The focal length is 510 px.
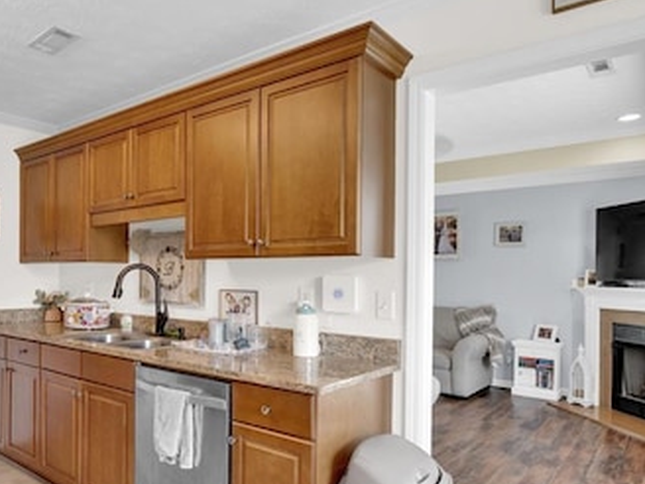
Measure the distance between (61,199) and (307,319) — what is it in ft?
6.93

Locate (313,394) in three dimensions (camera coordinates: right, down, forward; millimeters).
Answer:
(-44, 538, 1789)

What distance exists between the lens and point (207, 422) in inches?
80.7

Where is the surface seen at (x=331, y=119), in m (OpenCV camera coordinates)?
(0.01, -0.50, 2.18)

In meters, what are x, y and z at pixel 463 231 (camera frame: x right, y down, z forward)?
(1.63, -0.10, 6.63)

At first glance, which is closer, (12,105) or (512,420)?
(12,105)

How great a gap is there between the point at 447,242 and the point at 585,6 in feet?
15.5

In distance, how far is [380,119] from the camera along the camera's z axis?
90.0 inches

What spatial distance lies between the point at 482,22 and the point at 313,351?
1.55 m

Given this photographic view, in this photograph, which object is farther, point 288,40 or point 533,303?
point 533,303

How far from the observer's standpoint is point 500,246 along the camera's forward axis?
6.36 meters

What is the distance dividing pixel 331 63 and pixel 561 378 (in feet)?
16.0

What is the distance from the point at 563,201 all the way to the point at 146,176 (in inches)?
187

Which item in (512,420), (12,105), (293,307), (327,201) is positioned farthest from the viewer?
(512,420)

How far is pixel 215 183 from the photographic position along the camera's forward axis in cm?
251

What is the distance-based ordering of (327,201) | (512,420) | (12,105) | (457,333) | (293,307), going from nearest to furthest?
1. (327,201)
2. (293,307)
3. (12,105)
4. (512,420)
5. (457,333)

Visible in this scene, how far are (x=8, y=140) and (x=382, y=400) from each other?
334 centimetres

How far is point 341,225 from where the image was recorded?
2.13m

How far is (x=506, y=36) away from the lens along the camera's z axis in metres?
2.23

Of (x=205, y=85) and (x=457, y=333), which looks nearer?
(x=205, y=85)

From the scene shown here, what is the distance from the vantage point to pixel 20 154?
3646mm

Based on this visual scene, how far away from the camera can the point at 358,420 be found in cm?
206

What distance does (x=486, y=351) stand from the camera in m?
5.82
